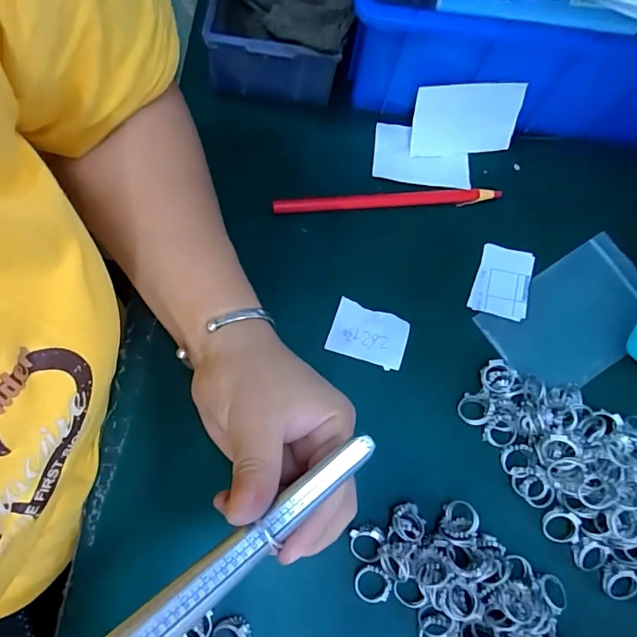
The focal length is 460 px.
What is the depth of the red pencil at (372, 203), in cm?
34.0
